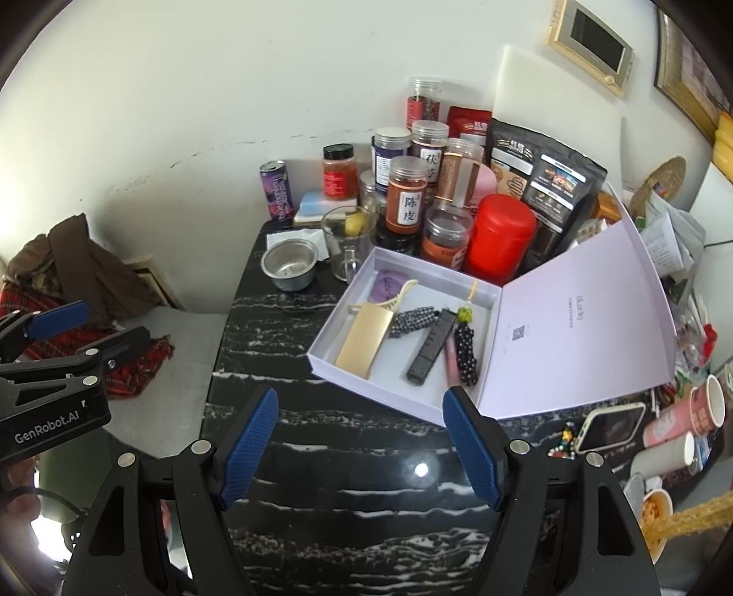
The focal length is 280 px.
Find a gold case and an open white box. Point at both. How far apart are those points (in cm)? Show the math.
Gold case: at (364, 342), depth ≈ 36.2 cm
Open white box: at (380, 390), depth ≈ 32.6 cm
Offset across the image ≈ 5.7 cm
Depth offset = 36.2 - 32.6 = 3.6 cm
Distance = √(offset across the image² + depth offset²) = √(5.7² + 3.6²) = 6.7 cm
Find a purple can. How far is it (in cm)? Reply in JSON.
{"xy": [275, 193], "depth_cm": 52.7}
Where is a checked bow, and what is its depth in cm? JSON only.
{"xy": [412, 321], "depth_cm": 41.1}
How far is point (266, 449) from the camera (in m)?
0.327
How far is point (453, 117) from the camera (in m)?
0.414
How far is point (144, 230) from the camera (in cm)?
62.6
